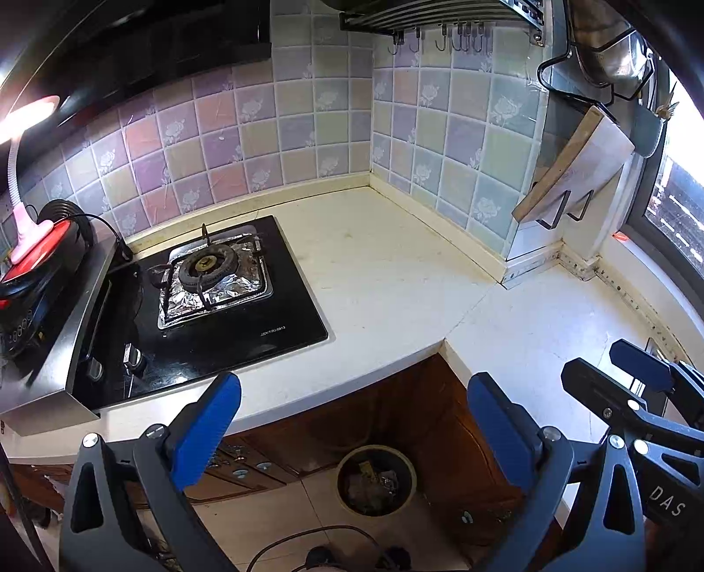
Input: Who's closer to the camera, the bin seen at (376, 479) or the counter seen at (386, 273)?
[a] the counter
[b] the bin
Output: a
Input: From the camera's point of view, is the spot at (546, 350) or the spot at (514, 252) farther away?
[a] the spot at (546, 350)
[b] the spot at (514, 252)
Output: b
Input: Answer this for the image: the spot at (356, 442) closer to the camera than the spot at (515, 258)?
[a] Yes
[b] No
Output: b
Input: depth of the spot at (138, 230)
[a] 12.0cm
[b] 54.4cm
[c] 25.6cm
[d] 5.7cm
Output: b
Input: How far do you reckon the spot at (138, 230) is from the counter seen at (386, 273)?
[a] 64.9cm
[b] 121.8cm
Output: a
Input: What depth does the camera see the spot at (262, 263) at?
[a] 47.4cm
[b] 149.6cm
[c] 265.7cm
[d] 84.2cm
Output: a
